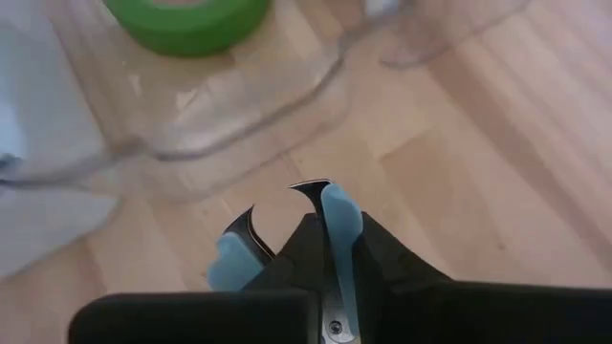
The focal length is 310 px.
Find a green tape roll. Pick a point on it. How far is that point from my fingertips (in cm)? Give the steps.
Where the fingertips would meet: at (333, 227), depth ≈ 10.9 cm
Green tape roll: at (196, 29), depth ≈ 19.7 cm
Forward = object depth − fingertip depth = 19.7 − 10.9 = 8.8 cm
Right of the fingertips ≈ -7.9 cm
Down from the fingertips ≈ -11.2 cm
Distance = √(forward² + right² + down²) = √(8.8² + (-7.9)² + (-11.2)²) = 16.3 cm
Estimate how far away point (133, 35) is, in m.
0.204
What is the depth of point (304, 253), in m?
0.074
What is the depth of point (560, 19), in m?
0.224
